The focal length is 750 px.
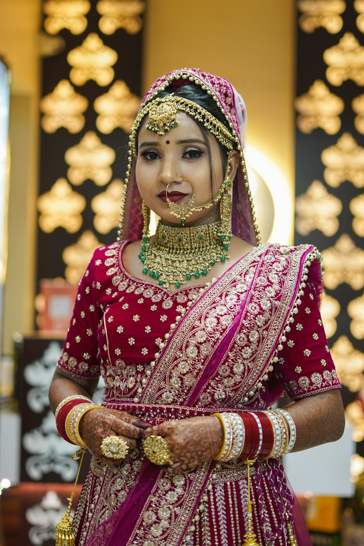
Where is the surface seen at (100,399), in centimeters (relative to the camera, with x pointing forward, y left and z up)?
(267, 29, -45)

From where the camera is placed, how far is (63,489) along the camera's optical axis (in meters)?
2.82

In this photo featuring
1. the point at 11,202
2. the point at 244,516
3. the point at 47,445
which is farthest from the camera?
the point at 11,202

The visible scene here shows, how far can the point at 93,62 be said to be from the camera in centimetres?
482

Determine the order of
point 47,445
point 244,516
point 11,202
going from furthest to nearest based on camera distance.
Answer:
point 11,202 > point 47,445 > point 244,516

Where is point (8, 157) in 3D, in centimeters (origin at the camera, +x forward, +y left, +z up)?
(290, 68, 45)

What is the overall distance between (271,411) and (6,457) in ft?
6.89

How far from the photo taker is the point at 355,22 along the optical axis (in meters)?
4.77

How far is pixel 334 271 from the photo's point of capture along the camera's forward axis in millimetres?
4755

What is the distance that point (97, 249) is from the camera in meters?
1.45

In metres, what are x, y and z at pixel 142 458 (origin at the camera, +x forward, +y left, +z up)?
(1.23, 0.06, -0.30)

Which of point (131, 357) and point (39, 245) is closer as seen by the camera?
point (131, 357)

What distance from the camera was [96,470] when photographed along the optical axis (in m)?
1.29

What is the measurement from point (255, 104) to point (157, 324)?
382 centimetres

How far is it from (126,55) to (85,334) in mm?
3779

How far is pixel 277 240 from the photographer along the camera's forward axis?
4717mm

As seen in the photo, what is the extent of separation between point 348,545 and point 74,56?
134 inches

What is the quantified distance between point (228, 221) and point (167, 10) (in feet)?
12.9

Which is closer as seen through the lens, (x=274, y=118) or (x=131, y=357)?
(x=131, y=357)

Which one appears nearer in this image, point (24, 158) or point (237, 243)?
point (237, 243)

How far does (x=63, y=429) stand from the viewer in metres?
1.25

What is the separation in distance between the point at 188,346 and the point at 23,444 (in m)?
1.76

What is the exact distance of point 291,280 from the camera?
1.26m
